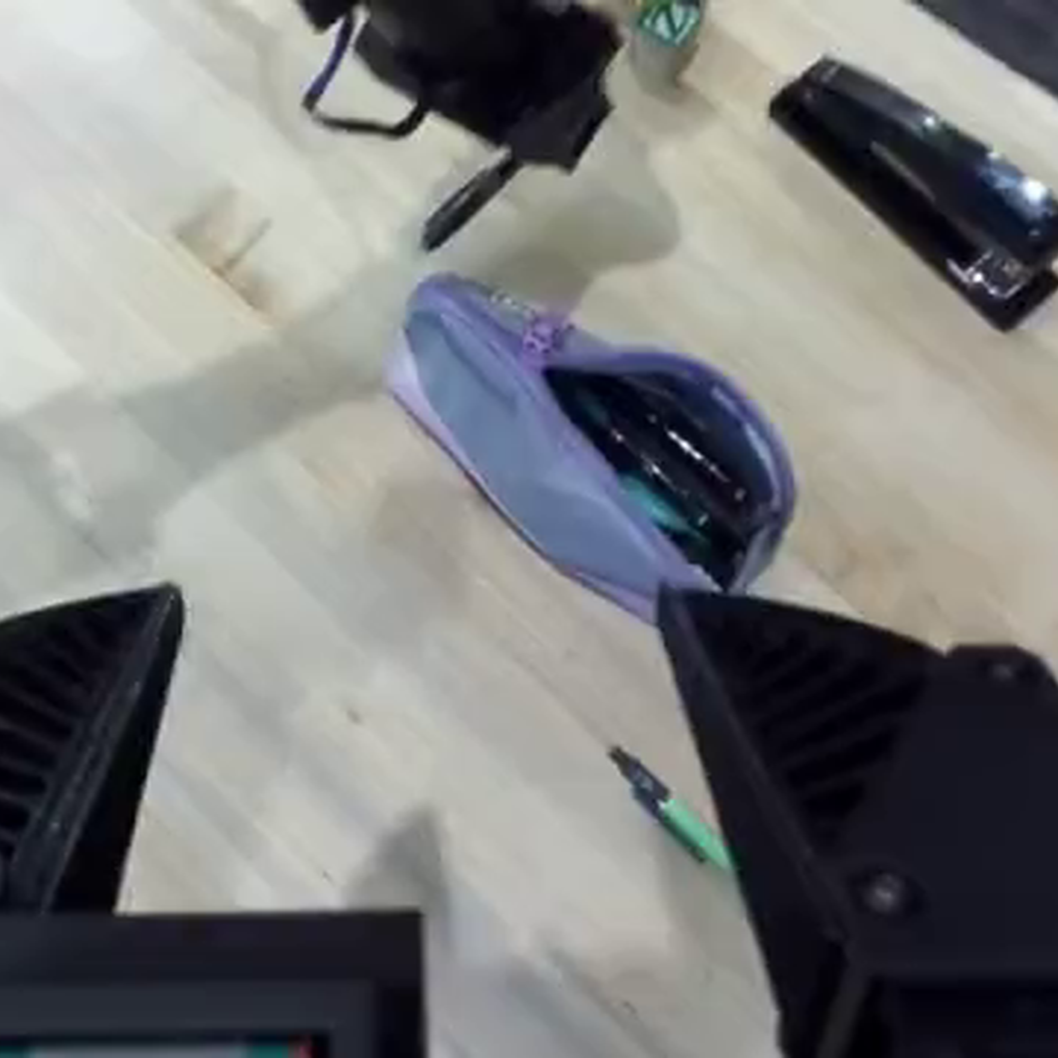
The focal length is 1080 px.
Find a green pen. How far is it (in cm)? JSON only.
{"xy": [692, 833], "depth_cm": 50.4}
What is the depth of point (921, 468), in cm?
55.6
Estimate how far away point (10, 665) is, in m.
0.151
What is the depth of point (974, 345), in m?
0.574
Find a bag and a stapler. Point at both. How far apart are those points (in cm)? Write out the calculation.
Bag: pixel (665, 442), depth: about 53.2 cm
Stapler: pixel (965, 207), depth: about 54.8 cm
Difference in the image plane: about 19.8 cm
Depth difference = 54.8 - 53.2 = 1.6 cm
Distance = sqrt(difference in the image plane^2 + depth difference^2) = sqrt(19.8^2 + 1.6^2) = 19.9 cm
